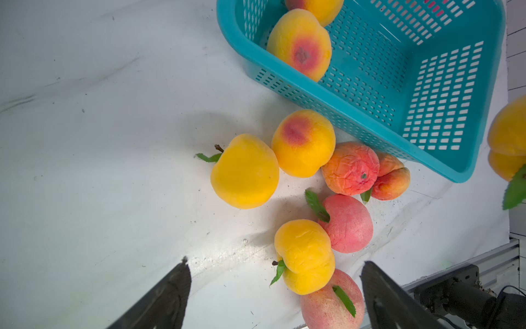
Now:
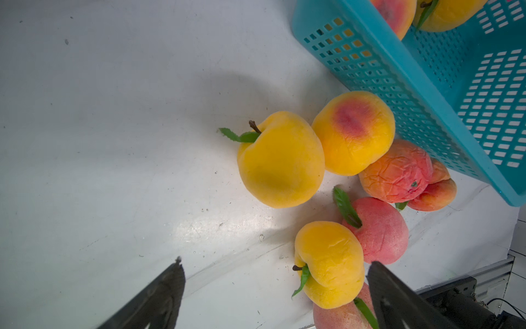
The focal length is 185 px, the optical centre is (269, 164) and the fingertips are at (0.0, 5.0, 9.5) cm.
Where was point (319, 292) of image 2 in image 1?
[293, 279]
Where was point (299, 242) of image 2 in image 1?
[276, 240]
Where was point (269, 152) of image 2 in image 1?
[226, 164]
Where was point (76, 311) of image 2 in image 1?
[93, 318]
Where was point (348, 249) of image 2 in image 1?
[313, 238]
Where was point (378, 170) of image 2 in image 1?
[332, 169]
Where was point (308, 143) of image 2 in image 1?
[256, 154]
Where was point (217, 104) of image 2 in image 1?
[194, 136]
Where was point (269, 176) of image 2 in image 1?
[229, 181]
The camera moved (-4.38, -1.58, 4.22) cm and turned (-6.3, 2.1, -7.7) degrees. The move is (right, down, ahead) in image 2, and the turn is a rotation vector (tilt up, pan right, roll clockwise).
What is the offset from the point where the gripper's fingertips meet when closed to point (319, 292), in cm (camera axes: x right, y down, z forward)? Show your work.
Same point in image 1: (293, 279)
Lens distortion: small
Without the rotation = (293, 279) rotated by (6.3, -2.1, 7.7) degrees = (272, 254)
Parallax in x = 272 - 319 = -47 px
Pixels from centre = 272 - 269 = 3 px
Depth = (focal length * move right - pixels from centre * move ahead) / parallax = (185 * (-4.38) - 3 * 4.22) / (-47) = (-810.3 - 12.66) / (-47) = -822.96 / (-47) = 17.5 cm
Right of the camera ~ 4.7 cm
Down from the camera ~ 11.4 cm
Offset = (right, down, depth) - fingertips = (4.7, 11.4, 17.5) - (0.0, 5.0, 9.5) = (4.7, 6.4, 8.0) cm
Is that point where the fingertips would close? no
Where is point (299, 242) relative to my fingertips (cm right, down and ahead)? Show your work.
Same point in image 1: (276, 240)
Lens distortion: small
Without the rotation = (276, 240) rotated by (6.3, -2.1, 7.7) degrees = (261, 217)
Parallax in x = 261 - 299 = -38 px
Pixels from centre = 261 - 269 = -8 px
Depth = (focal length * move right - pixels from centre * move ahead) / parallax = (185 * (-4.38) - (-8) * 4.22) / (-38) = (-810.3 - (-33.76)) / (-38) = -776.54 / (-38) = 20.4 cm
Right of the camera ~ 3.3 cm
Down from the camera ~ 8.0 cm
Offset = (right, down, depth) - fingertips = (3.3, 8.0, 20.4) - (0.0, 5.0, 9.5) = (3.3, 3.0, 10.9) cm
Is that point where the fingertips would close? no
